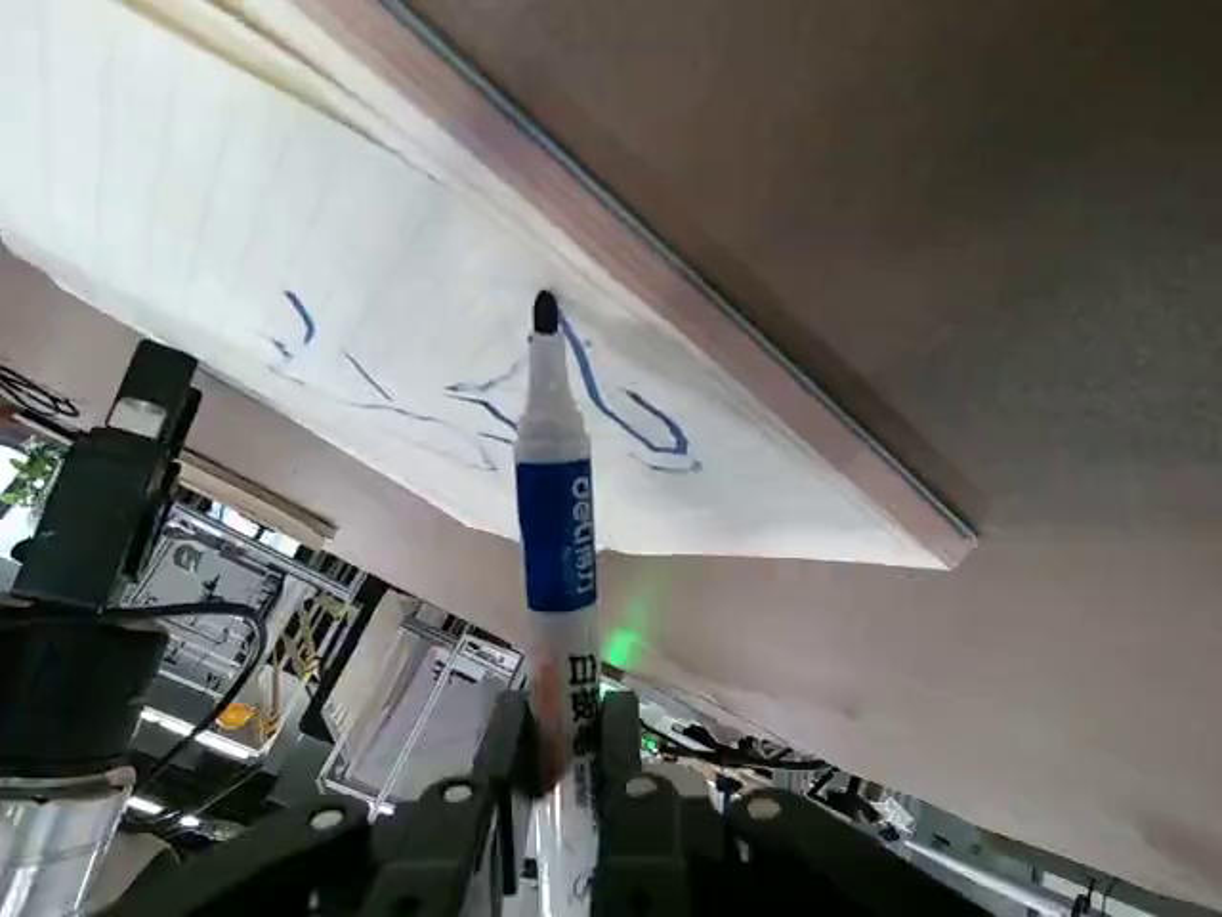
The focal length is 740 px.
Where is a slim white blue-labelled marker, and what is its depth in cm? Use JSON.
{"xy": [554, 444], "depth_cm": 12.1}
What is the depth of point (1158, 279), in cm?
8.6
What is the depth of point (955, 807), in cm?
62.7
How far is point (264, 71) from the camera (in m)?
0.108
